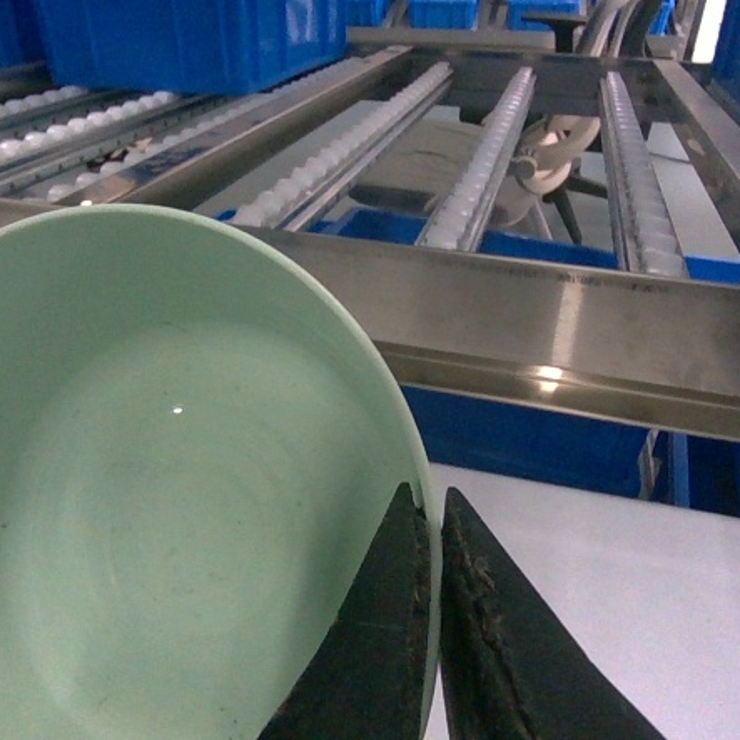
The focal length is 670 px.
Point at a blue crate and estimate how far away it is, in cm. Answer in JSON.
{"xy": [241, 22], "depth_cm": 84.3}
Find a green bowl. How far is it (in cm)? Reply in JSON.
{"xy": [117, 448], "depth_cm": 14.9}
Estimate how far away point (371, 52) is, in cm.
117.7
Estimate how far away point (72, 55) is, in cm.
92.5
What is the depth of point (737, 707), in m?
0.370
